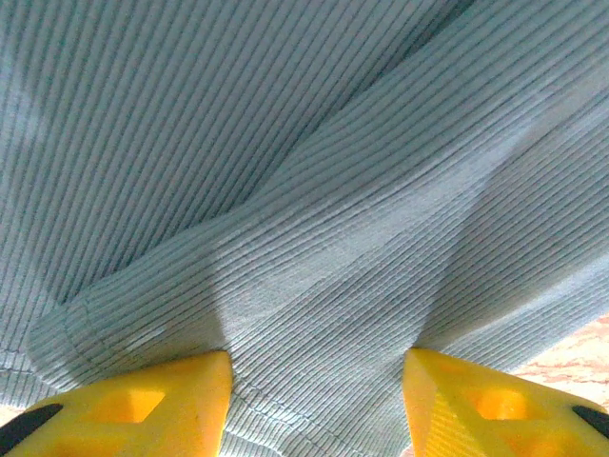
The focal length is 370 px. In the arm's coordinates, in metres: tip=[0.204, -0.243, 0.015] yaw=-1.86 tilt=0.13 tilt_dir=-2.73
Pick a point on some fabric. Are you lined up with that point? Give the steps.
Fabric: pixel (311, 189)
Spot straight below the gripper: (314, 369)
Gap right in the image ≈ -0.001 m
Gap up in the image ≈ 0.051 m
Image right, in the arm's axes = (cos(yaw), sin(yaw)) = (cos(-1.86), sin(-1.86)) = (-0.285, -0.958)
Image up, in the arm's axes = (-sin(yaw), cos(yaw)) = (0.958, -0.285)
Move = gap right × image right + gap up × image up = -0.001 × (-0.285, -0.958) + 0.051 × (0.958, -0.285) = (0.049, -0.014) m
Target = tip + move = (0.204, -0.243) + (0.049, -0.014) = (0.253, -0.257) m
Length of the move = √(0.049² + (-0.014)²) = 0.051 m
Lined up (within 0.02 m)? 0.051 ≥ 0.02, so no
